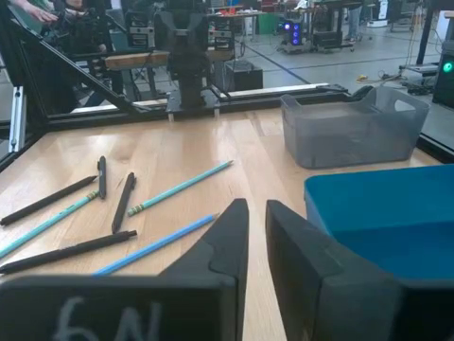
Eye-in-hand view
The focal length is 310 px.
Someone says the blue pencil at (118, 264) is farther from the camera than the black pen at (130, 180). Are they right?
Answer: no
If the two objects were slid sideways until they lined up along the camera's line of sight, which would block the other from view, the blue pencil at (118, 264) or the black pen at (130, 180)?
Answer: the blue pencil
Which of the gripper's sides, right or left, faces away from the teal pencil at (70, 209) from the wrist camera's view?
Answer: right
